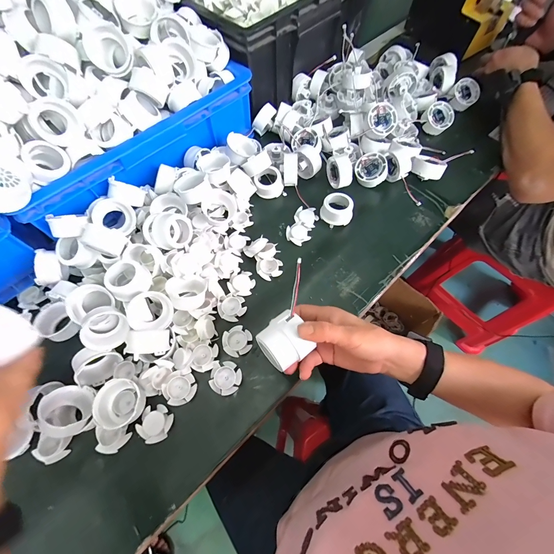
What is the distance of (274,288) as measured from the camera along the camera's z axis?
0.423m

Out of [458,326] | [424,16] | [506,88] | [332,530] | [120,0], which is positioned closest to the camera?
[332,530]

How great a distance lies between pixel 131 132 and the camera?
39.9 centimetres

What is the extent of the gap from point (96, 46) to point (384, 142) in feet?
1.561

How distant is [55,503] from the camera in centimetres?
31.4

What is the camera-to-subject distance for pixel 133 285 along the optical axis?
1.182 ft

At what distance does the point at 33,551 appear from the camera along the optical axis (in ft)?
0.955

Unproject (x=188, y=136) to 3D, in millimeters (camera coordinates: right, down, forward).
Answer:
(-153, -244, 476)

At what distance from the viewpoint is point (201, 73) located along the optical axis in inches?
17.73

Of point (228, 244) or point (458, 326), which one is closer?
point (228, 244)

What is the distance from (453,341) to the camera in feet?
3.629

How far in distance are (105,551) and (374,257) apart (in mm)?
506

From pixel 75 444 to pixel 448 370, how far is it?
461mm

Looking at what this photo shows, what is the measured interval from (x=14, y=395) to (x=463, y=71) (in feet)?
3.113

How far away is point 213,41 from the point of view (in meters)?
0.446

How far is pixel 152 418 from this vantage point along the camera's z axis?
0.336 meters

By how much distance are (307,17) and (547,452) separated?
0.659m

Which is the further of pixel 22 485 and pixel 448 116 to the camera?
pixel 448 116

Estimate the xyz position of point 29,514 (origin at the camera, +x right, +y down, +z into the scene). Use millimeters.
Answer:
(-272, 261, 301)

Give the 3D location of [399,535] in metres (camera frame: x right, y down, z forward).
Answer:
(0.087, 0.184, 0.195)

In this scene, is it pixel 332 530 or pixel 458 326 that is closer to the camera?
pixel 332 530

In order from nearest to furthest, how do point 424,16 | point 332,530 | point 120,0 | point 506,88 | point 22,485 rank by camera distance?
point 332,530 < point 22,485 < point 120,0 < point 506,88 < point 424,16

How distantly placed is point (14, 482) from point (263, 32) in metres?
0.689
